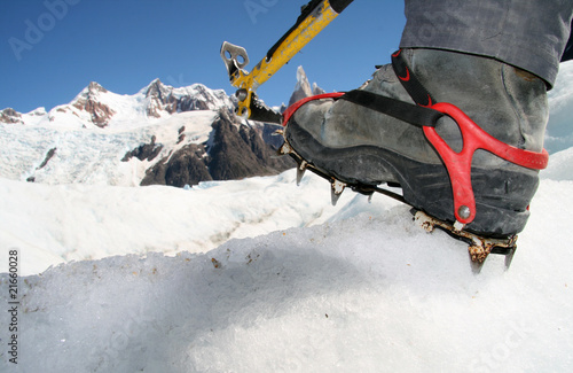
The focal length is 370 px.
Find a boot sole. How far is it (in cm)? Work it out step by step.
Position in the image: (428, 183)
Opposite edges: (288, 141), (528, 212)
Size in pixels = sqrt((528 - 288)**2 + (212 - 141)**2) = 250 px
Physical size ~ 29.1 cm
Distance from the camera = focal length * physical size / size in pixels = 370 * 29.1 / 250 = 43.1 cm
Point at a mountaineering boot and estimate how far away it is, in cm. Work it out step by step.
Position in the image: (422, 158)
Opposite edges: (287, 126), (541, 147)
Size in pixels = sqrt((541 - 287)**2 + (147 - 126)**2) = 255 px
Physical size ~ 28.9 cm
Distance from the camera = focal length * physical size / size in pixels = 370 * 28.9 / 255 = 41.9 cm
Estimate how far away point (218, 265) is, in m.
0.426
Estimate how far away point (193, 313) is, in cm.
36.4
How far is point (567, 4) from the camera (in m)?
0.374
